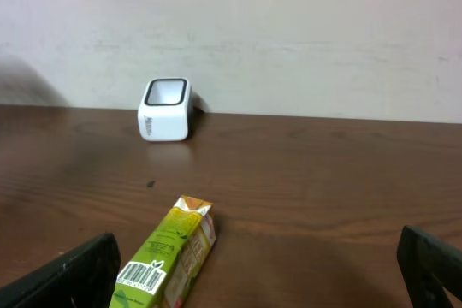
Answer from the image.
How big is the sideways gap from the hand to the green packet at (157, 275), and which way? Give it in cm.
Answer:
left by 7.3 cm
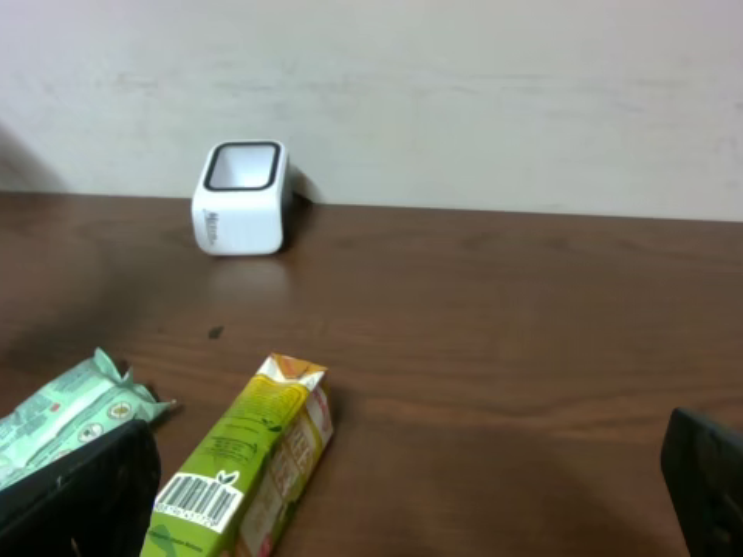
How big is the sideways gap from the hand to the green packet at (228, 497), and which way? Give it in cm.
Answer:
left by 7.3 cm
